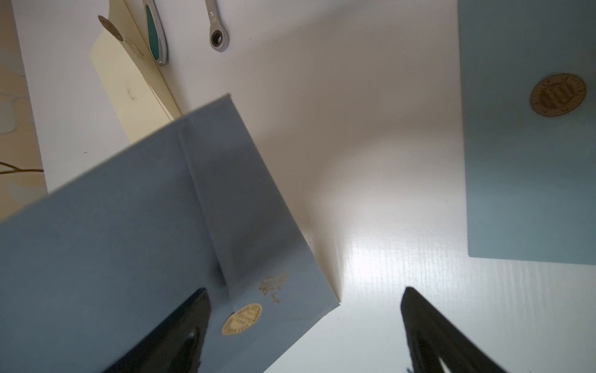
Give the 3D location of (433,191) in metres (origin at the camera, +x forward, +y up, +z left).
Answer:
(0.182, -0.007, -0.113)

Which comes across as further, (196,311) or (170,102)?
(170,102)

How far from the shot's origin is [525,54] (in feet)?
0.50

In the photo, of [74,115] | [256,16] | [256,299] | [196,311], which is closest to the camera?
[196,311]

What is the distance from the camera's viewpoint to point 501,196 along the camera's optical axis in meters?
0.17

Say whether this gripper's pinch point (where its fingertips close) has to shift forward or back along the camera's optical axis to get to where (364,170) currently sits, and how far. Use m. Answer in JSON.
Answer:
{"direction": "forward", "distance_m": 0.106}

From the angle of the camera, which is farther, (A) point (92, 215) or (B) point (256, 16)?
(B) point (256, 16)

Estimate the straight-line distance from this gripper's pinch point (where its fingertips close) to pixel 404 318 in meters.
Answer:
0.05

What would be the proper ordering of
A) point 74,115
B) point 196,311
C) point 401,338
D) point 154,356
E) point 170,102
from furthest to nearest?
point 74,115, point 170,102, point 401,338, point 196,311, point 154,356

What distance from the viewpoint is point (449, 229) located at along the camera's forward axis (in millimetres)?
179

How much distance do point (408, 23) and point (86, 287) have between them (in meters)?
0.25

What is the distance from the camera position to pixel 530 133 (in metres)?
0.15

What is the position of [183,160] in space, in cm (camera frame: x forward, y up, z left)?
(7.8, 0.8, 4.5)

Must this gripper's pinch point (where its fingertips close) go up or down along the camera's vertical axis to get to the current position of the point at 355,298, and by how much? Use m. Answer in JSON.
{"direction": "down", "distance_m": 0.060}

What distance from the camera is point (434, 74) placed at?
0.571ft

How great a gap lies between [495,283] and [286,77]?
0.26 meters

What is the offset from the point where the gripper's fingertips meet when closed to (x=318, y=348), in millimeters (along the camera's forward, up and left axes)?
(140, -123, -17)

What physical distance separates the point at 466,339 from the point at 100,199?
0.13 meters

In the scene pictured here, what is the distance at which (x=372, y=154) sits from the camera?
19.7cm

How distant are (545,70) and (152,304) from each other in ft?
0.90

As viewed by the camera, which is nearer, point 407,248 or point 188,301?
point 188,301

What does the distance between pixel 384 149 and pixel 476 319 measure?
15.7 centimetres

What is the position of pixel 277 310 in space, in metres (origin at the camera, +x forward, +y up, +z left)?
(0.152, -0.087, 0.019)

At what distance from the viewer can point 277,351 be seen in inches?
7.87

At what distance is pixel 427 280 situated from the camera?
189 mm

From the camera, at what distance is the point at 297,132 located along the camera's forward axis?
22.2 cm

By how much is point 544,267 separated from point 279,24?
30.7 cm
